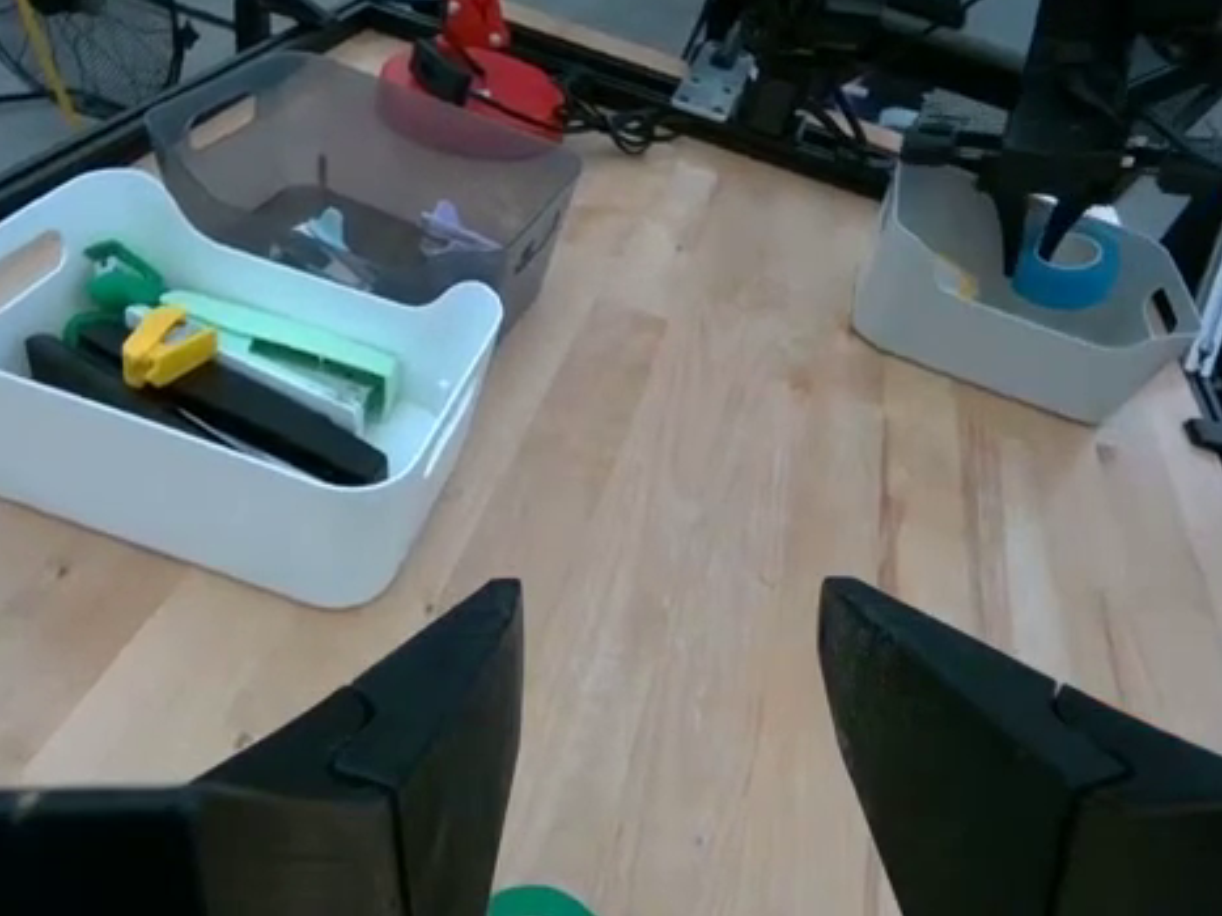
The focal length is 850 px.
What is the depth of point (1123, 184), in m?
0.487
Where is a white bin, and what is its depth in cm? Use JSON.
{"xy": [213, 506], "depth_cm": 29.9}
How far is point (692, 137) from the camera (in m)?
0.729
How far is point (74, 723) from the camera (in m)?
0.285
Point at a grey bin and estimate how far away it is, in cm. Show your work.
Position in the image: (1068, 359)
Opposite edges: (878, 245), (1181, 354)
Size in pixels = √((1181 - 878)² + (354 - 245)²) = 322 px
True size ≈ 18.8 cm
Distance from the camera = focal length · true size / size in pixels = 850 · 18.8 / 322 = 49.6 cm
